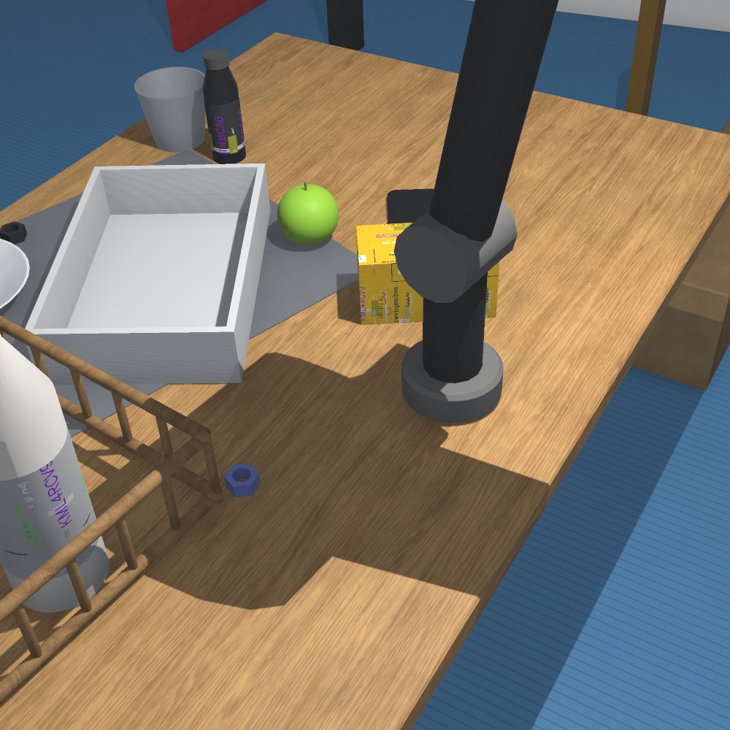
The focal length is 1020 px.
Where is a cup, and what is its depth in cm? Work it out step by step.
Location: (176, 114)
Endpoints: (168, 67), (172, 152)
Apparent span = √((172 − 168)² + (152 − 67)²) = 85 px
Physical span ≈ 11.3 cm
Depth = focal length × physical span / apparent span = 1020 × 11.3 / 85 = 135.6 cm
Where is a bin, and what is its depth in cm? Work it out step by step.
Location: (158, 274)
Endpoints: (58, 250), (258, 284)
Apparent span = √((258 − 58)² + (284 − 250)²) = 203 px
Physical span ≈ 20.5 cm
Depth = focal length × physical span / apparent span = 1020 × 20.5 / 203 = 103.0 cm
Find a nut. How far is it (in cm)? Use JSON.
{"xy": [13, 232], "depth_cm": 116.7}
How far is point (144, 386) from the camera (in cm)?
98.2
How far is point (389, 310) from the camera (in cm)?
103.3
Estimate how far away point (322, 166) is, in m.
1.283
